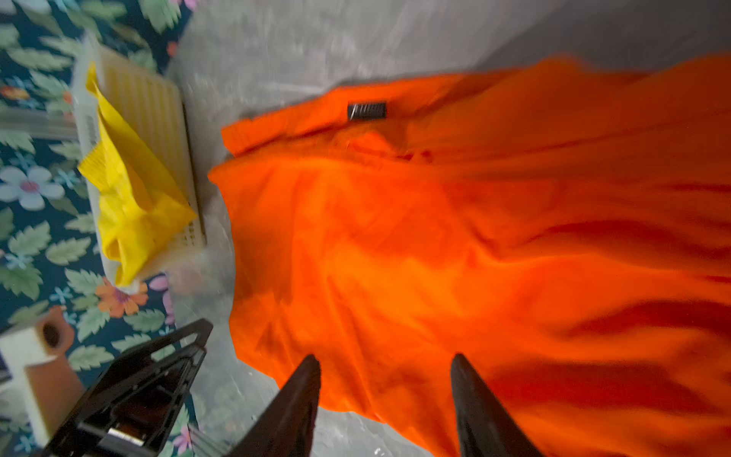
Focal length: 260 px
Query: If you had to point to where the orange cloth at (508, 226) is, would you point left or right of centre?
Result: right
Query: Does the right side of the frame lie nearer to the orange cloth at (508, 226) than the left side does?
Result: yes
